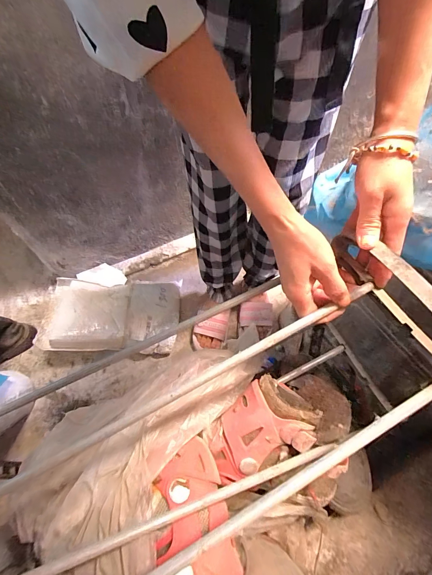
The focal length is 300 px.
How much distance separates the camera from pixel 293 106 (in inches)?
17.63

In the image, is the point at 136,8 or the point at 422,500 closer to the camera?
the point at 136,8

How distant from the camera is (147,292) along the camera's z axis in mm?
874

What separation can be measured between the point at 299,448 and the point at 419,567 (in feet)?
0.989

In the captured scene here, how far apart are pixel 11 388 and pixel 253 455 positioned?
2.188 feet

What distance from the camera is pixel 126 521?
295 mm

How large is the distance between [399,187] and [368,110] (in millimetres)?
873

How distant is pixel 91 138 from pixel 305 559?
907 mm

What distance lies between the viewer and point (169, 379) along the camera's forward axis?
399mm

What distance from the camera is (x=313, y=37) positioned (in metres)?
0.384

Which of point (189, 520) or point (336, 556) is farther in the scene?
point (336, 556)

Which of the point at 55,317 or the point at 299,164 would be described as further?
the point at 55,317

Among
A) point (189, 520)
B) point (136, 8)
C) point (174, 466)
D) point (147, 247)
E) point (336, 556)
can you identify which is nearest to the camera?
point (136, 8)

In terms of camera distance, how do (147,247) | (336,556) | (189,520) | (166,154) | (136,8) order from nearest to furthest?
(136,8) → (189,520) → (336,556) → (166,154) → (147,247)

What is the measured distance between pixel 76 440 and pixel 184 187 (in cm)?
72.2

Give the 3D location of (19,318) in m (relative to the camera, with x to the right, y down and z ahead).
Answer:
(-0.655, 0.102, 0.986)

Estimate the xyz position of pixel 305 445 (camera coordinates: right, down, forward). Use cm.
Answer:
(10.8, 18.9, 35.5)

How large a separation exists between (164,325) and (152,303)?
0.234ft

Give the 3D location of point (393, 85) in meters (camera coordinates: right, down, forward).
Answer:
(0.160, -0.183, 0.266)

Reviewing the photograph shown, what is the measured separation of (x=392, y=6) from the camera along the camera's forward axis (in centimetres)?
25.1

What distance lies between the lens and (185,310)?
36.23 inches

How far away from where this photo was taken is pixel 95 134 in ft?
2.190

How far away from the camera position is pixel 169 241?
103.5 centimetres
